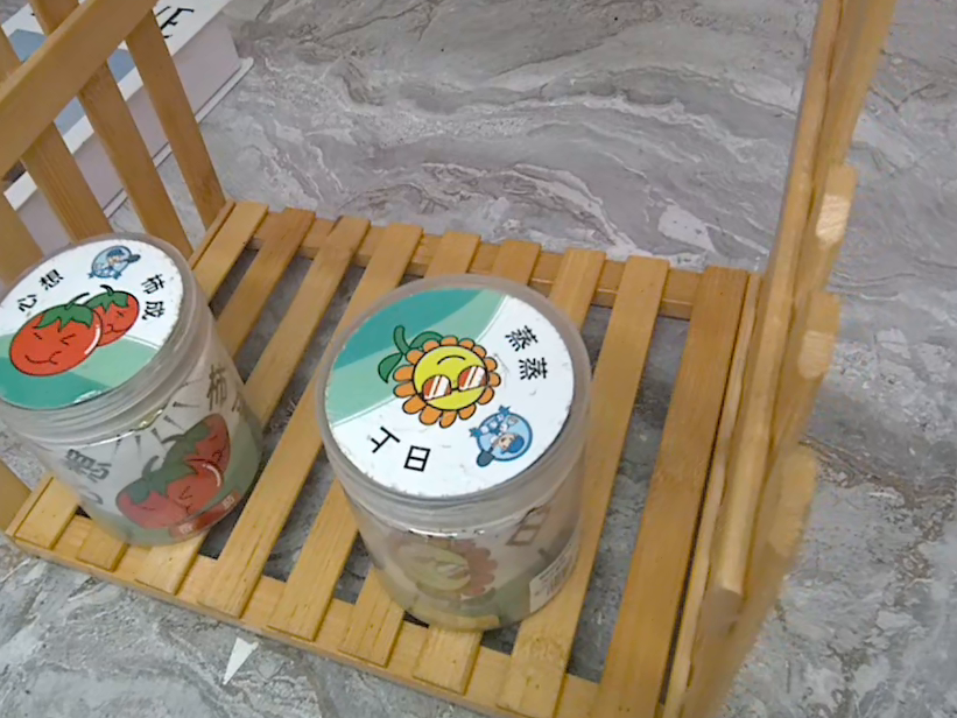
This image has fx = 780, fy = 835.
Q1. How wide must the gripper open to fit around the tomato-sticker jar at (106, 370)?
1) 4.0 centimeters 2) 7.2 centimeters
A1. 2) 7.2 centimeters

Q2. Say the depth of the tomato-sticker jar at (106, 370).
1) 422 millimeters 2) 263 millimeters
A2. 2) 263 millimeters

